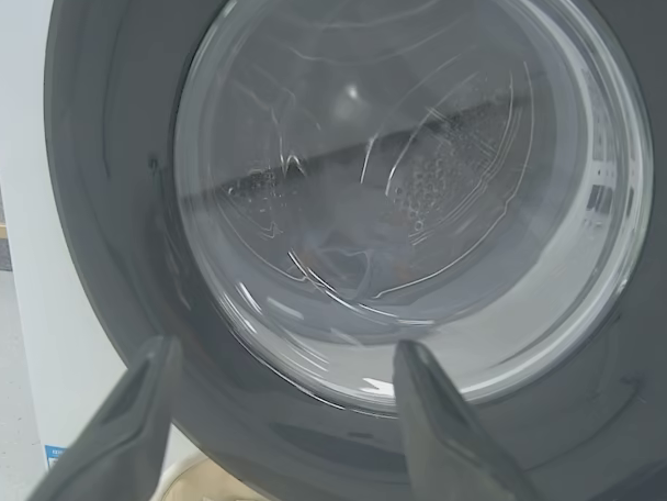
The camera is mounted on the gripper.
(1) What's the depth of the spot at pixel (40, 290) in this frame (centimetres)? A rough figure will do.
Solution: 48
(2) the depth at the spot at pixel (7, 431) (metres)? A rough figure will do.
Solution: 0.78
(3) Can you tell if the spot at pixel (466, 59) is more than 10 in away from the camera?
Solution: yes
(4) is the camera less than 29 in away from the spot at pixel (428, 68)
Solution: yes
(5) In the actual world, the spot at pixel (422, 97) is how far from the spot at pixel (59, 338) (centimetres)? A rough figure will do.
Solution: 40
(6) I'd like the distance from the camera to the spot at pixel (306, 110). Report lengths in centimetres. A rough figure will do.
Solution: 45
